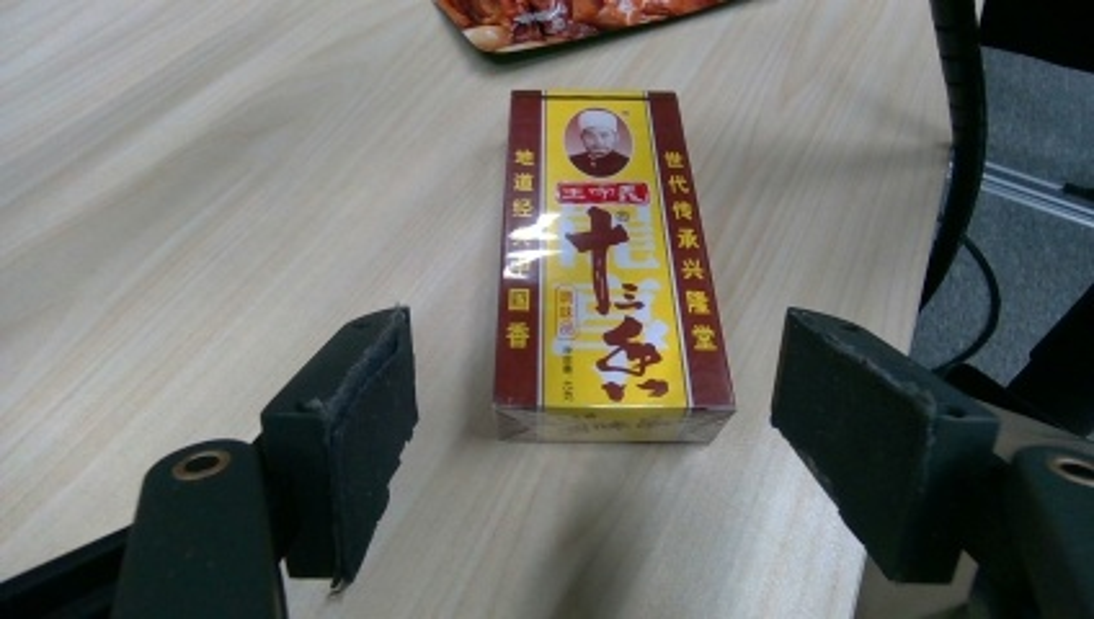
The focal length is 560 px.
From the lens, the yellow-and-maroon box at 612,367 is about 13.9 centimeters away.
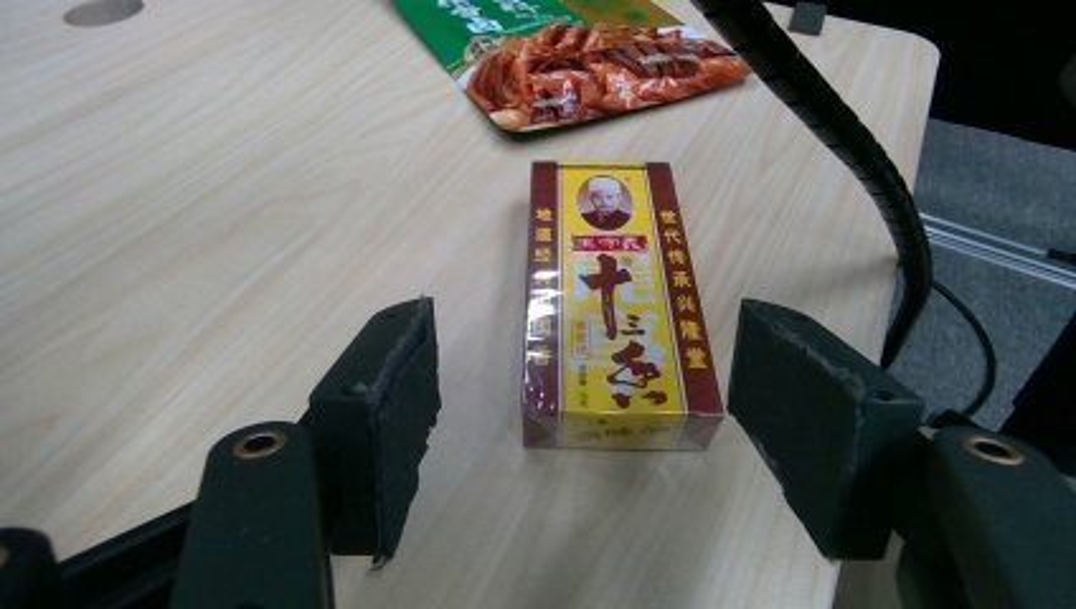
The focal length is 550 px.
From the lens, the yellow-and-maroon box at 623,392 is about 16.2 centimeters away.
